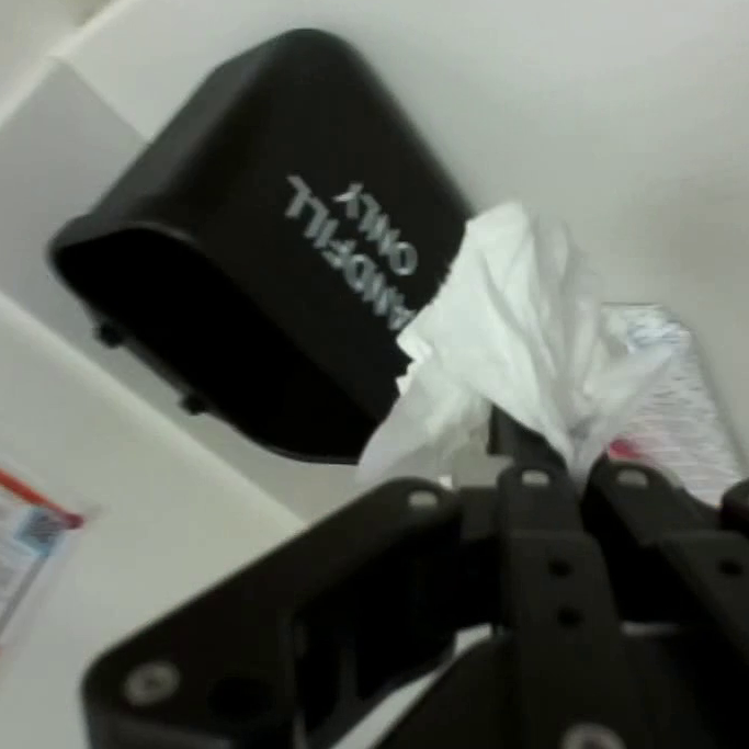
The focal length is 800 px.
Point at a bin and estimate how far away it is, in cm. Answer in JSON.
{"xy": [295, 179], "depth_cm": 37.1}
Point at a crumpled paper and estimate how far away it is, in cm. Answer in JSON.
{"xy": [520, 328], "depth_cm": 15.3}
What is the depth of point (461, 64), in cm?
40.3
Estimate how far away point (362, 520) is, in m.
0.115
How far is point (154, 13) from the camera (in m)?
0.454
